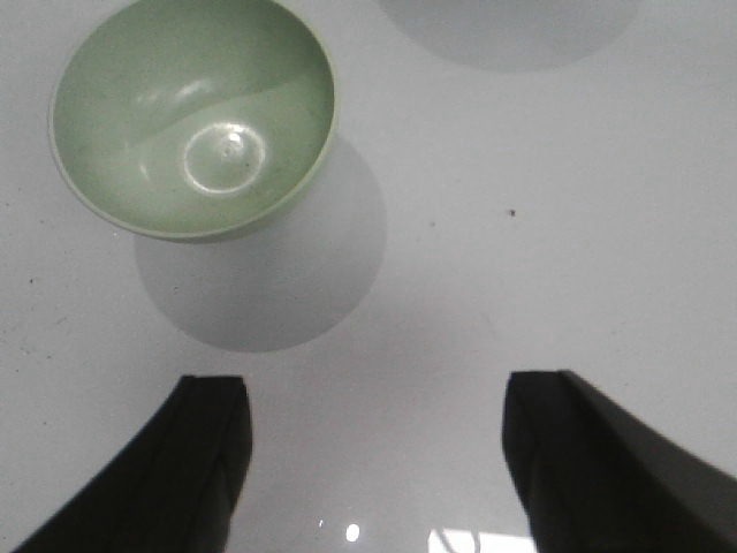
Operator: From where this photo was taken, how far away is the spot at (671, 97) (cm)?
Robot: 32.5 cm
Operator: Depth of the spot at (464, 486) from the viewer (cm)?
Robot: 27.0 cm
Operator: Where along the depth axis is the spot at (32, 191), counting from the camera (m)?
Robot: 0.319 m
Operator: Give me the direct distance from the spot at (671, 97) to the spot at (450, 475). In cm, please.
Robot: 24.2 cm
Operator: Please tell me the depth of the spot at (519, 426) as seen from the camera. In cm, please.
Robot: 10.1 cm
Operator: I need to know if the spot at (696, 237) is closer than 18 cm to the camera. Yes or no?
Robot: no
